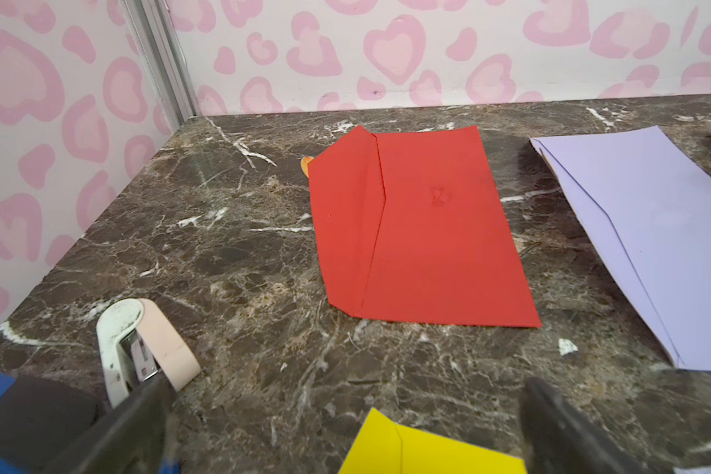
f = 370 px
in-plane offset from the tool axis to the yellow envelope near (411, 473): right by 0.033 m, down by 0.095 m
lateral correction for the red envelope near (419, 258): right
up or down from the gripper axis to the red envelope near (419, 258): down
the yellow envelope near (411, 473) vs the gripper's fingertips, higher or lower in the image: lower
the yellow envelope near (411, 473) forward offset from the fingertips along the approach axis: 0.031 m
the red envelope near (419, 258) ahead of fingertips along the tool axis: 0.148 m
